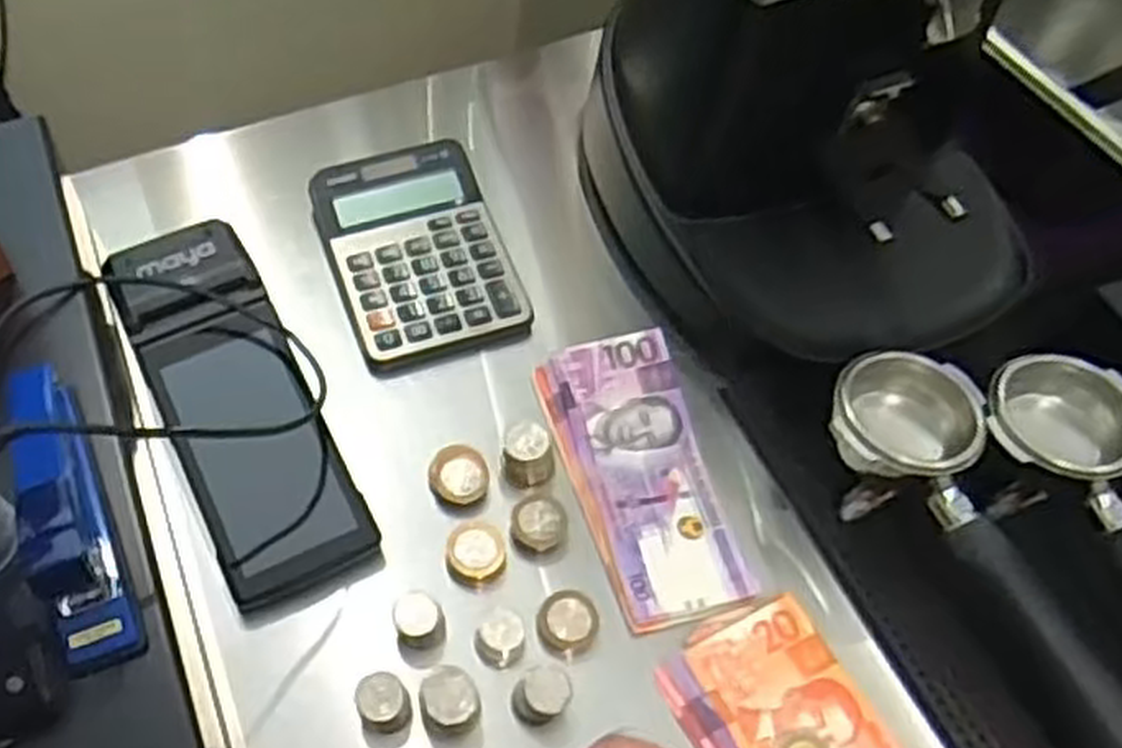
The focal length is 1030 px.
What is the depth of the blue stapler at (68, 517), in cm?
43.4
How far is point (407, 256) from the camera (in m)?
0.624
